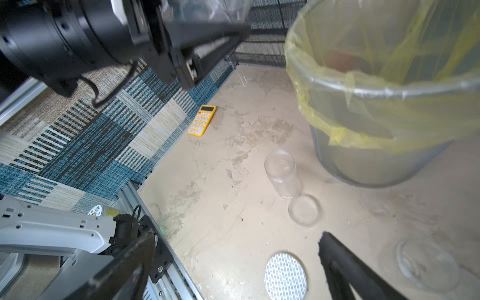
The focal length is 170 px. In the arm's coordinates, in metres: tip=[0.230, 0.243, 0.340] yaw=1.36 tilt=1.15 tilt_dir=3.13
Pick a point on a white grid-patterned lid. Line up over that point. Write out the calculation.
White grid-patterned lid: at (285, 276)
Spot straight below the gripper: (303, 274)
Offset right in the image ≈ -0.036 m
Offset up in the image ≈ -0.004 m
Image right, in the arm's axes = (cos(yaw), sin(yaw)) = (cos(1.36), sin(1.36)) = (0.209, 0.978)
Image up, in the arm's axes = (-sin(yaw), cos(yaw)) = (-0.978, 0.209)
Move = offset right × image right + offset up × image up = -0.036 × (0.209, 0.978) + (-0.004) × (-0.978, 0.209) = (-0.004, -0.036) m
Target = tip + move = (0.230, 0.243) + (-0.004, -0.036) = (0.226, 0.207) m
Length of the move = √((-0.004)² + (-0.036)²) = 0.036 m
Lined up before the move (within 0.02 m)? 0.036 ≥ 0.02, so no
